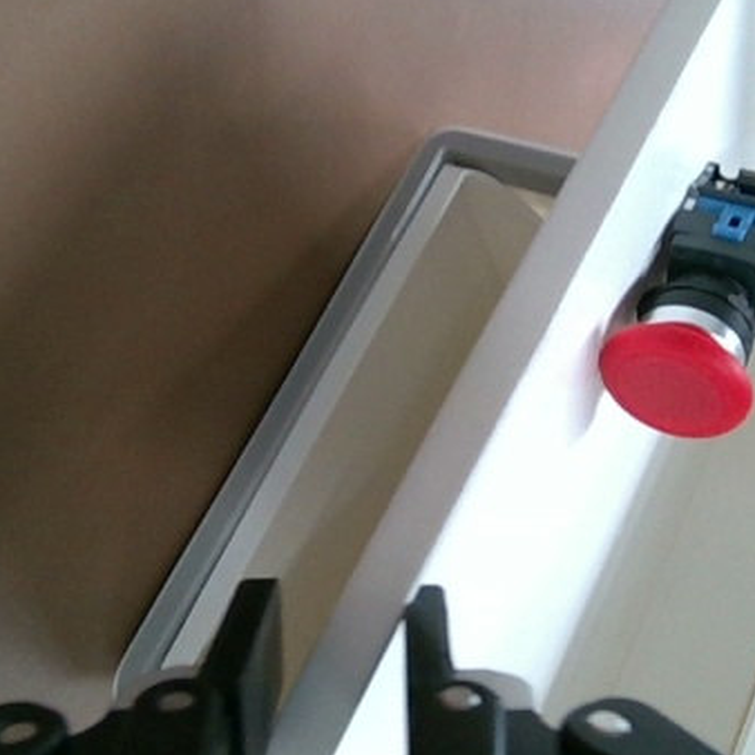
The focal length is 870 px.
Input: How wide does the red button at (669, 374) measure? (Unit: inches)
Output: 1.5
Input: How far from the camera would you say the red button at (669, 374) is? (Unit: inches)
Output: 8.4
